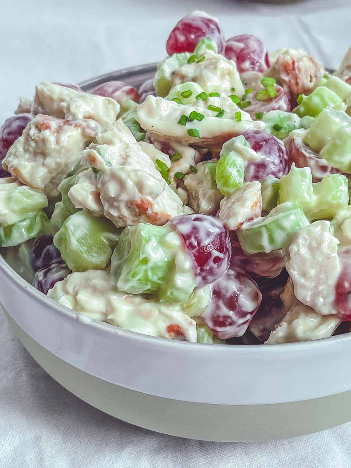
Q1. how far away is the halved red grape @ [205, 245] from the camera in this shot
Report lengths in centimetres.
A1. ~25.3 cm

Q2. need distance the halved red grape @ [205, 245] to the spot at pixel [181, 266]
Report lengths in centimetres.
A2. ~0.9 cm

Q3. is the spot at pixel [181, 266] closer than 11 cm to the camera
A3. no

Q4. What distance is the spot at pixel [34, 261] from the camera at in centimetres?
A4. ~28.7 cm

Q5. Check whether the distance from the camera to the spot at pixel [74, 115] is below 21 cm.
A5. no

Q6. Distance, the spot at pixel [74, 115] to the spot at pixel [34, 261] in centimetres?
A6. ~5.3 cm

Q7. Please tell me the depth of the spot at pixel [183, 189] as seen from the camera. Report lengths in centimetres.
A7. ~29.6 cm

